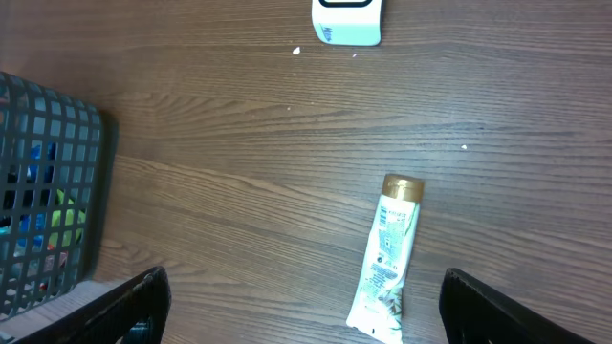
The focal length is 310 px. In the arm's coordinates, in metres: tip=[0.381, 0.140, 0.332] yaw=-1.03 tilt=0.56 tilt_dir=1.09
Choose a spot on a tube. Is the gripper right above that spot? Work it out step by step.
Tube: pixel (375, 315)
Where the gripper would land: (380, 209)
Offset right in the picture ~ -0.007 m
Offset up in the picture ~ -0.132 m
Picture right, in the arm's axes = (cos(yaw), sin(yaw)) = (cos(-1.03), sin(-1.03)) = (0.515, -0.857)
Picture up, in the arm's axes = (-sin(yaw), cos(yaw)) = (0.857, 0.515)
Move = offset right * picture right + offset up * picture up = -0.007 * (0.515, -0.857) + (-0.132) * (0.857, 0.515) = (-0.117, -0.062) m
Goal = tip + move = (0.381, 0.140) + (-0.117, -0.062) = (0.264, 0.078) m
Length of the move = sqrt((-0.117)**2 + (-0.062)**2) = 0.132 m
Lined up (within 0.02 m)? 0.132 >= 0.02, so no
